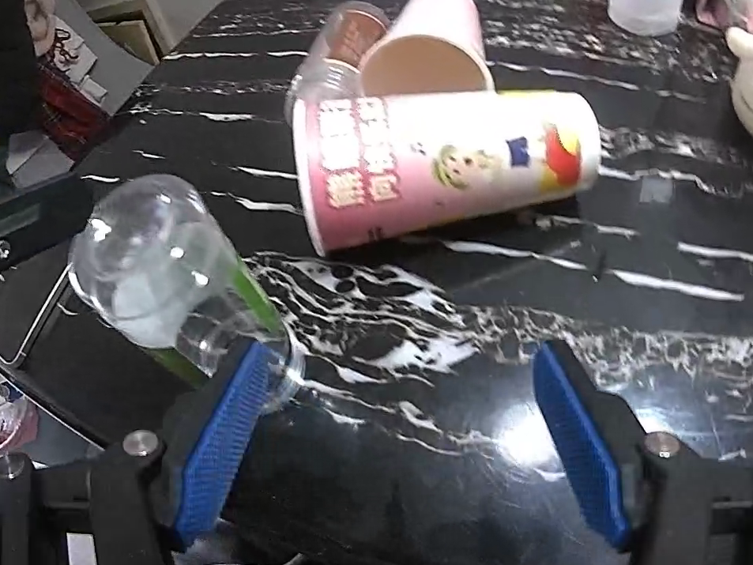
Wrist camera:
1. In this wrist-camera image, is the big pink paper cup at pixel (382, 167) farther from the camera than the brown label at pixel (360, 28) or closer to it? Answer in JSON.
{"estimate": "closer"}
2. At a 0.15 m opening, is the big pink paper cup too wide for the gripper fingers? Answer in JSON.
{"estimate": false}
3. Considering only the image's vertical axis, to reach the big pink paper cup, which way does the brown label need to move? Answer in JSON.
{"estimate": "down"}
